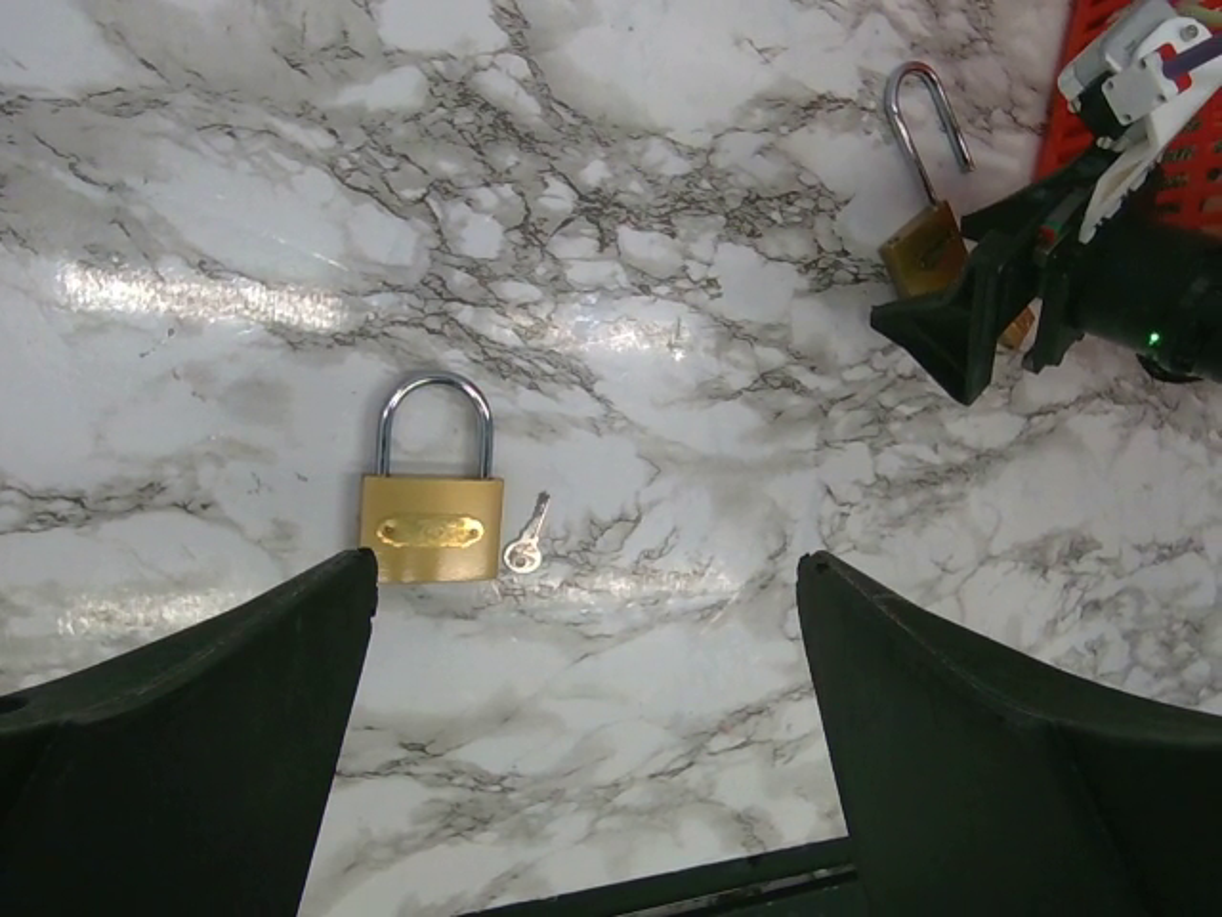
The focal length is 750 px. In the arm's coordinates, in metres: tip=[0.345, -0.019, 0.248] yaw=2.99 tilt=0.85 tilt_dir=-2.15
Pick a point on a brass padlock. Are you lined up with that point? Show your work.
Brass padlock: pixel (430, 530)
Spot straight below the gripper: (396, 455)
Offset right in the picture ≈ 0.011 m
Offset up in the picture ≈ -0.035 m
Picture right, in the arm's axes = (cos(yaw), sin(yaw)) = (cos(2.99), sin(2.99)) = (-0.989, 0.151)
Picture up, in the arm's axes = (-sin(yaw), cos(yaw)) = (-0.151, -0.989)
Move = offset right × picture right + offset up × picture up = 0.011 × (-0.989, 0.151) + (-0.035) × (-0.151, -0.989) = (-0.006, 0.036) m
Goal = tip + move = (0.345, -0.019) + (-0.006, 0.036) = (0.339, 0.017) m
Length of the move = √((-0.006)² + 0.036²) = 0.036 m
Lined up (within 0.02 m)? 0.036 ≥ 0.02, so no
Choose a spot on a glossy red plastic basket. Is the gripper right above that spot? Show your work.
Glossy red plastic basket: pixel (1190, 199)
Spot straight below the gripper: (396, 455)
Offset right in the picture ≈ 0.392 m
Offset up in the picture ≈ 0.129 m
Picture right, in the arm's axes = (cos(yaw), sin(yaw)) = (cos(2.99), sin(2.99)) = (-0.989, 0.151)
Picture up, in the arm's axes = (-sin(yaw), cos(yaw)) = (-0.151, -0.989)
Move = offset right × picture right + offset up × picture up = 0.392 × (-0.989, 0.151) + 0.129 × (-0.151, -0.989) = (-0.407, -0.068) m
Goal = tip + move = (0.345, -0.019) + (-0.407, -0.068) = (-0.062, -0.087) m
Length of the move = √((-0.407)² + (-0.068)²) = 0.413 m
Lined up (within 0.02 m)? 0.413 ≥ 0.02, so no
